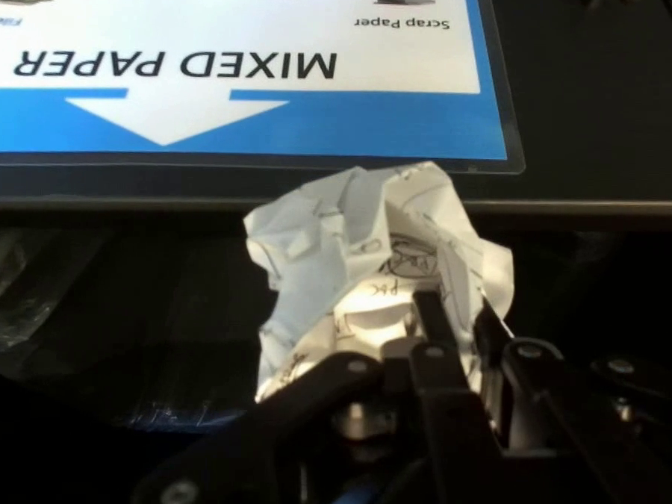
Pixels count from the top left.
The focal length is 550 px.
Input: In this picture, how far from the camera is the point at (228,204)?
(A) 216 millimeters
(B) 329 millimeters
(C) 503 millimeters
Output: A
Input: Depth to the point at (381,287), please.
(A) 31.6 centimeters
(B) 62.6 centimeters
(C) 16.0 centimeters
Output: C
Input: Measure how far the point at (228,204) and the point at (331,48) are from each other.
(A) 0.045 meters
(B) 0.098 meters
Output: B
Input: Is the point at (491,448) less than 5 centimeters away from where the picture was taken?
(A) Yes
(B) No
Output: B
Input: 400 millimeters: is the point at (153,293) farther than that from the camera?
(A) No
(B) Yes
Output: B
